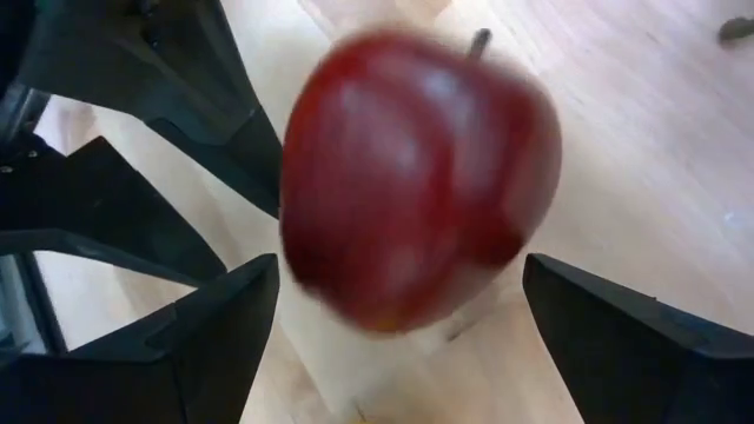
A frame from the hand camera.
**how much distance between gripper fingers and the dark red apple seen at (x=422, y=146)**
4.7 cm.

